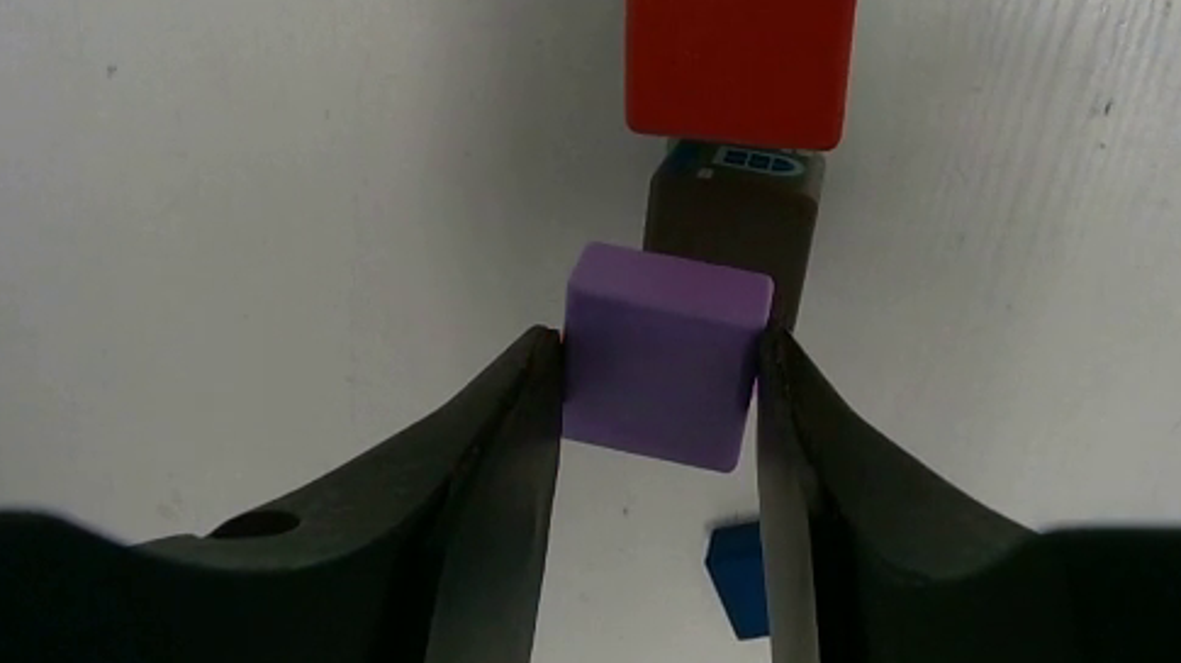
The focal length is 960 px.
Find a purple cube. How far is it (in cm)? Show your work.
Position in the image: (661, 325)
Endpoints: (638, 451), (676, 260)
Apparent size = sqrt((676 - 638)**2 + (451 - 260)**2) = 195 px
Actual size ~ 3.1 cm
Distance from the camera = focal length * actual size / apparent size = 960 * 3.1 / 195 = 15.3 cm
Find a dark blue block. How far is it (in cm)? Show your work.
Position in the image: (736, 569)
Endpoints: (730, 524), (743, 638)
Apparent size = sqrt((743 - 730)**2 + (638 - 524)**2) = 115 px
Actual size ~ 3.1 cm
Distance from the camera = focal length * actual size / apparent size = 960 * 3.1 / 115 = 25.9 cm
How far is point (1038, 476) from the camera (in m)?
0.244
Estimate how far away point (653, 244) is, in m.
0.170
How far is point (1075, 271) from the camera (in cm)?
22.1
